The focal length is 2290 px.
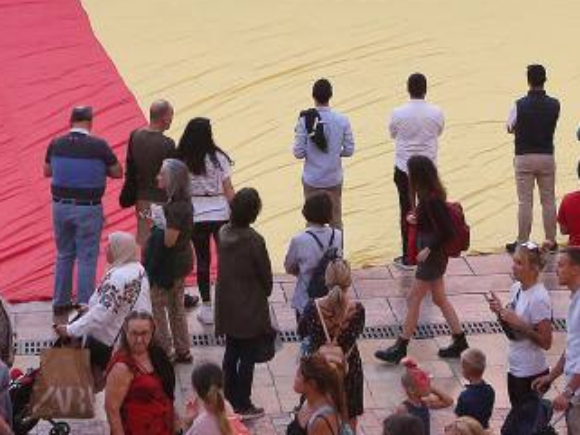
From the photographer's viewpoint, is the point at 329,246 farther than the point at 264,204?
No

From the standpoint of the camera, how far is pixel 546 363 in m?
12.4

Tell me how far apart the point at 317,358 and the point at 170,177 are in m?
3.93

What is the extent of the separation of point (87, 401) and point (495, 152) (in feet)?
26.1

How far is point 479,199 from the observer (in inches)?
729

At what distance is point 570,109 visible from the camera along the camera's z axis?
2110cm

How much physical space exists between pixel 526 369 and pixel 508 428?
55cm

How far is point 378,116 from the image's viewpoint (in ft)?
68.0

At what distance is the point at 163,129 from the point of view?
1561 centimetres

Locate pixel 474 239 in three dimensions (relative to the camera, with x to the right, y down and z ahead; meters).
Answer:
(1.42, 0.17, 17.65)

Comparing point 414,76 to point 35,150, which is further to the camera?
point 35,150

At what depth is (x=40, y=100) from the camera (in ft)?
70.3

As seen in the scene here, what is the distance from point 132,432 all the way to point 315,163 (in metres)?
4.93

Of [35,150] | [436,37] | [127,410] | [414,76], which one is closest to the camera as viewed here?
[127,410]

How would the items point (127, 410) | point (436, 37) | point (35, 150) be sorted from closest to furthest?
point (127, 410) < point (35, 150) < point (436, 37)

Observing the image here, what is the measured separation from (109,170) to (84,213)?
13.2 inches

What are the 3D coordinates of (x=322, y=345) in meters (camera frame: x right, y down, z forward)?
(0.18, 0.70, 12.45)

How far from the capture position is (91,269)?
1559 cm

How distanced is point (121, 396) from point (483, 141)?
29.5 feet

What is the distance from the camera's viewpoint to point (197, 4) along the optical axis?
25.3 metres

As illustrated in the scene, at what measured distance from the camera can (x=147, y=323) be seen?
1149cm

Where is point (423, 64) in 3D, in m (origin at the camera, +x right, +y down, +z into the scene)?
(1.32, -1.52, 22.55)

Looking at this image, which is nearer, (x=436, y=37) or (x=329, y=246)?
(x=329, y=246)
